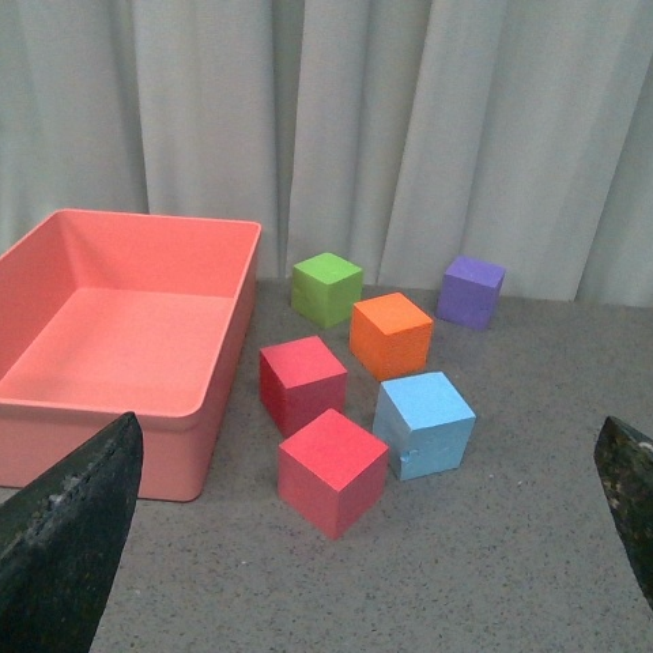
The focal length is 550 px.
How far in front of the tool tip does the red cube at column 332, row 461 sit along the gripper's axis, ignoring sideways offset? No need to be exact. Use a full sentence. Only counting the approach direction, the red cube at column 332, row 461 is forward of the fingertip plane by 21 centimeters.
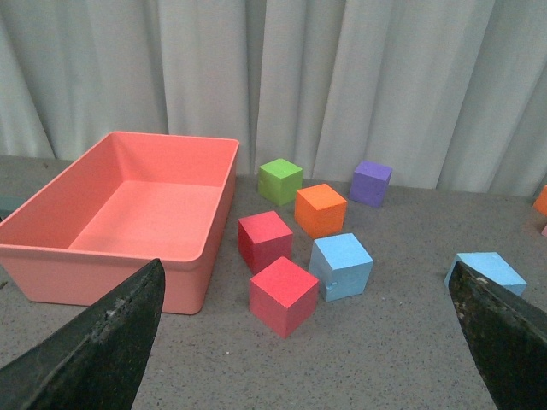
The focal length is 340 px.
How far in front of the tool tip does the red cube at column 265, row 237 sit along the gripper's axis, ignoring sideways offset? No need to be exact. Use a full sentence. Only counting the approach direction, the red cube at column 265, row 237 is forward of the fingertip plane by 30 centimeters.
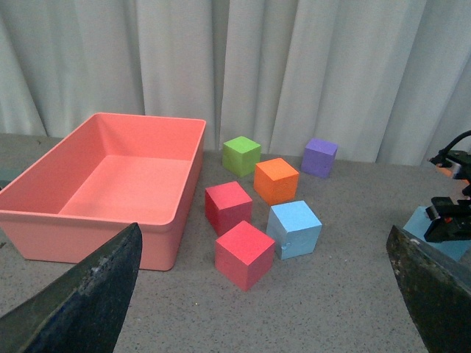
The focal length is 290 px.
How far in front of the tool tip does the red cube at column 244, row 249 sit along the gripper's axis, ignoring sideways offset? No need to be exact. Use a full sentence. Only counting the approach direction, the red cube at column 244, row 249 is forward of the fingertip plane by 21 centimeters.
